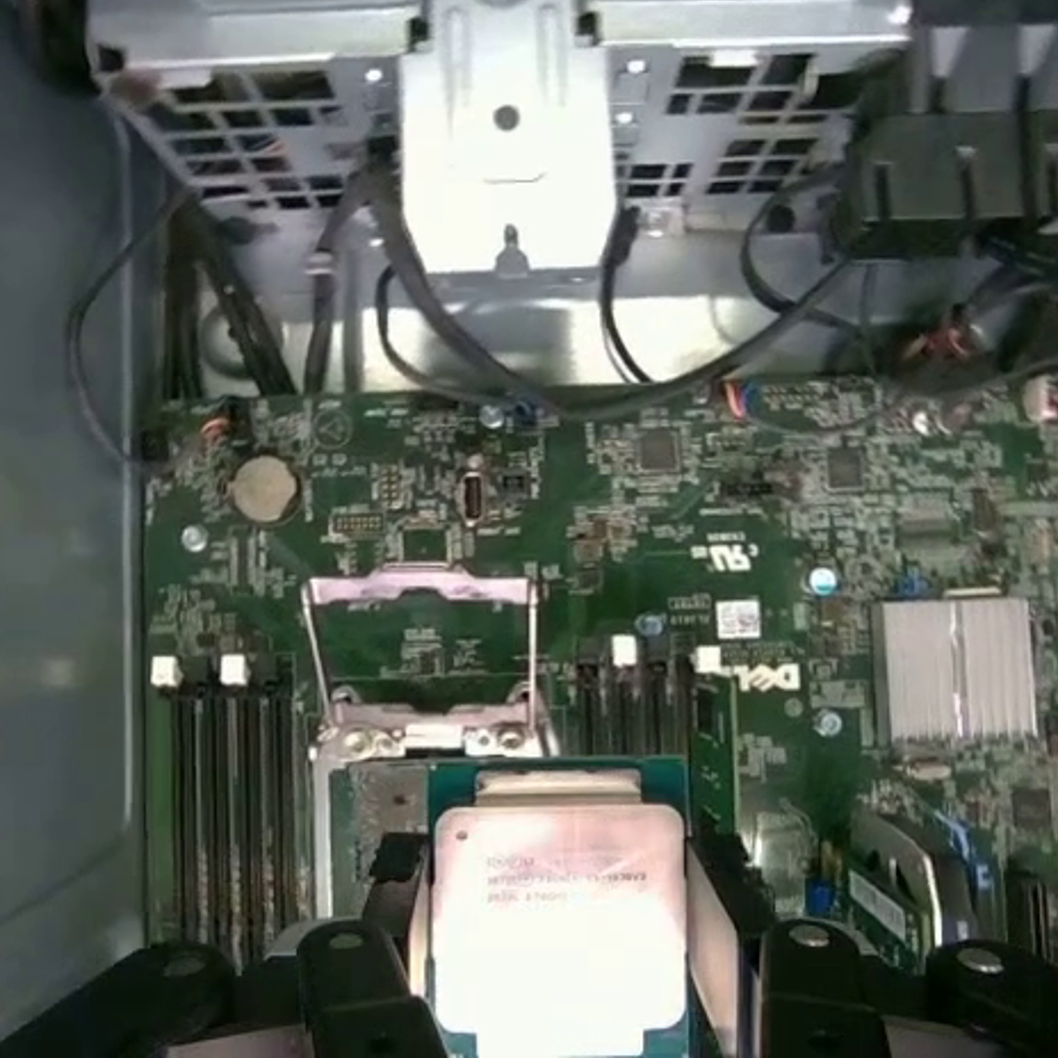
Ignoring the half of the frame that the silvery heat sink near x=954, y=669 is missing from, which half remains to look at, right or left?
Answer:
right
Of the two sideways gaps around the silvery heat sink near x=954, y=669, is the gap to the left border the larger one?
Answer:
yes
